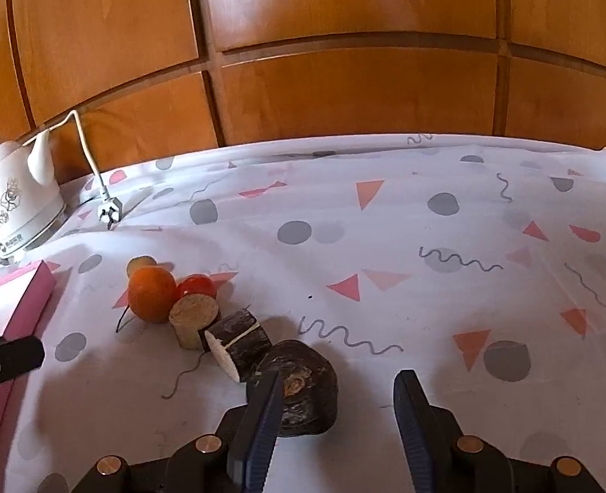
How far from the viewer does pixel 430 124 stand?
1.373 feet

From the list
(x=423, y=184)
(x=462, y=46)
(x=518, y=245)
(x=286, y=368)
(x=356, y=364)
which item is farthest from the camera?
(x=462, y=46)

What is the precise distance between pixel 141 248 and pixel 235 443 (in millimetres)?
283

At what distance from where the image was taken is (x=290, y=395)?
0.485 ft

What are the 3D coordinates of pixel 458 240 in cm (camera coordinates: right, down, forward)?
(12.9, -0.7, 26.6)

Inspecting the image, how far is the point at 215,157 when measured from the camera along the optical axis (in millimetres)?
450

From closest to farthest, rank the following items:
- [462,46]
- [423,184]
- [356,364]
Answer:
[356,364]
[423,184]
[462,46]

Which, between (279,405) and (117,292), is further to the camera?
(117,292)

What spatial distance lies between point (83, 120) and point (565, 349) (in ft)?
2.190

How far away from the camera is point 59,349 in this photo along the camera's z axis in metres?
0.215

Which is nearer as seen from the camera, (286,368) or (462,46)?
(286,368)

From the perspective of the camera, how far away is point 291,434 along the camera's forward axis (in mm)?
140

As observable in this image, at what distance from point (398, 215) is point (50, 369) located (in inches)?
12.69

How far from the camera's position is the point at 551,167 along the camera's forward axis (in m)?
0.356

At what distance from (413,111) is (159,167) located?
1.156 ft

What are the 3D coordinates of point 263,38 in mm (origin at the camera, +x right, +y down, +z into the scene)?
(-57, -269, 383)

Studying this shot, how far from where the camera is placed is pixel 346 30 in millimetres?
366

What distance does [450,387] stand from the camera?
6.20 inches

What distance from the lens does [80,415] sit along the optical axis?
166 millimetres

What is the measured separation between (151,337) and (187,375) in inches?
1.97

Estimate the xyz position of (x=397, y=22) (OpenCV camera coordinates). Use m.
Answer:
(0.107, -0.284, 0.349)

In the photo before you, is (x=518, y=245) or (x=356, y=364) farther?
(x=518, y=245)

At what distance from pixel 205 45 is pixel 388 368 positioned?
44.9 centimetres
